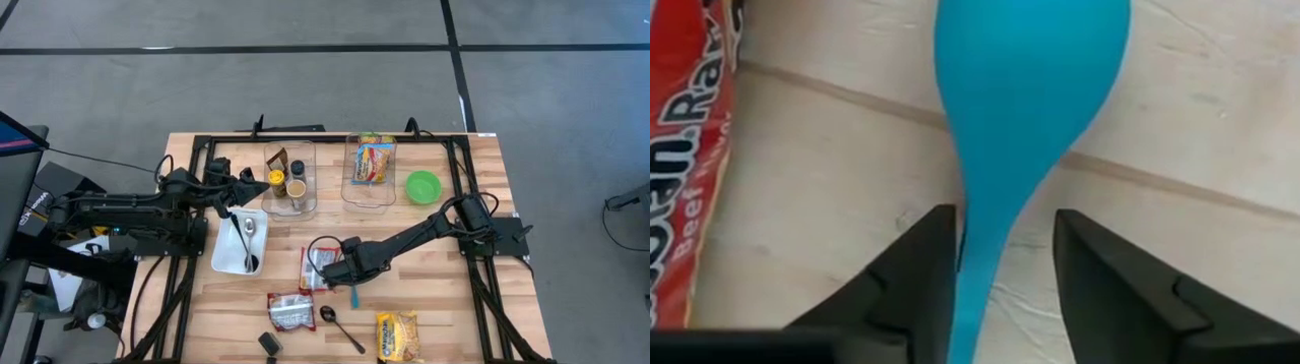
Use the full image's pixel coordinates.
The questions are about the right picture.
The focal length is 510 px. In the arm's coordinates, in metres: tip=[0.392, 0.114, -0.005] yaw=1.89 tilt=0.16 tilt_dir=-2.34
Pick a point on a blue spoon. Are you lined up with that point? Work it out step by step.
Blue spoon: at (1026, 30)
Going straight down, the gripper lands at: (1007, 226)
Error right in the image ≈ 0.003 m
Error up in the image ≈ 0.041 m
Image right, in the arm's axes = (cos(yaw), sin(yaw)) = (cos(1.89), sin(1.89)) = (-0.314, 0.949)
Image up, in the arm's axes = (-sin(yaw), cos(yaw)) = (-0.949, -0.314)
Move = error right × image right + error up × image up = 0.003 × (-0.314, 0.949) + 0.041 × (-0.949, -0.314) = (-0.040, -0.010) m
New position = tip + move = (0.392, 0.114) + (-0.040, -0.010) = (0.352, 0.104) m
Distance to move = √((-0.040)² + (-0.010)²) = 0.041 m
Lined up (within 0.02 m)? 0.041 ≥ 0.02, so no
